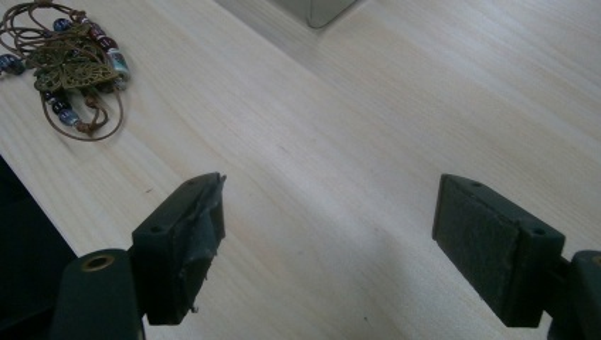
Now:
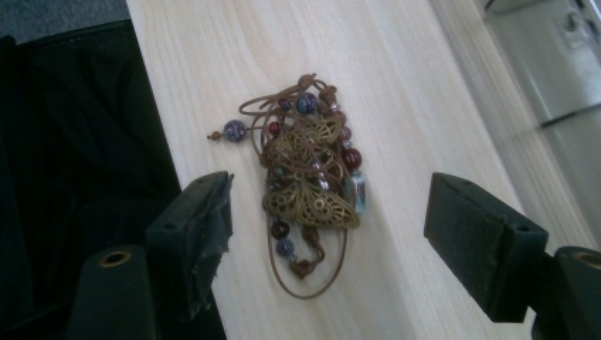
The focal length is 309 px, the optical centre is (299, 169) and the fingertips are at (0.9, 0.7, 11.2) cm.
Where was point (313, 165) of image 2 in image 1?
[69, 50]
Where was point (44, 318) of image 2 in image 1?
out of view
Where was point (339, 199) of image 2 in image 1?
[96, 63]
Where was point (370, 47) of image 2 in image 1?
out of view
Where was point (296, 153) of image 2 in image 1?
[54, 48]
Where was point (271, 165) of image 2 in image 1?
[37, 64]
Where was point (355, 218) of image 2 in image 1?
[115, 73]
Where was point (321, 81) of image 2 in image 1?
[68, 8]
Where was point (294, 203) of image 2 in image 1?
[58, 78]
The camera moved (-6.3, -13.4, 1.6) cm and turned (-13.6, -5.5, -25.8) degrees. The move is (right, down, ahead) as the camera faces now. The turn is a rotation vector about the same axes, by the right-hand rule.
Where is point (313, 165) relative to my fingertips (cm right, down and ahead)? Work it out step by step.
Match in image 1: (69, 50)
Lens distortion: small
Without the rotation = (69, 50) rotated by (13.6, 5.5, 25.8) degrees = (175, -129)
Shift in y = -129 - 165 = -294 px
Pixels from centre = -129 - 169 = -298 px
Depth = (focal length * move down - pixels from centre * move ahead) / shift = (309 * (-13.4) - (-298) * 1.6) / (-294) = (-4140.6 - (-476.8)) / (-294) = -3663.8 / (-294) = 12.5 cm
Right of the camera = (x - centre x) * depth / focal length = (313 - 299) * 12.5 / 309 = 0.6 cm
Down from the camera = (y - centre y) * depth / focal length = (165 - 169) * 12.5 / 309 = -0.2 cm
From the fingertips = (right, down, depth) - fingertips = (0.6, -0.2, 12.5) - (0.9, 0.7, 11.2) = (-0.3, -0.9, 1.3) cm
Between the fingers? maybe
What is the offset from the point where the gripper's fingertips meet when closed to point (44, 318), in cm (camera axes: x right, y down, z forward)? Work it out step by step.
Match in image 1: out of view, so can't triangulate
Estimated depth ~ 18.2 cm
Right of the camera ~ -15.2 cm
Down from the camera ~ 8.8 cm
From the fingertips = (right, down, depth) - fingertips = (-15.2, 8.8, 18.2) - (0.9, 0.7, 11.2) = (-16.1, 8.1, 7.0) cm
Between the fingers? no
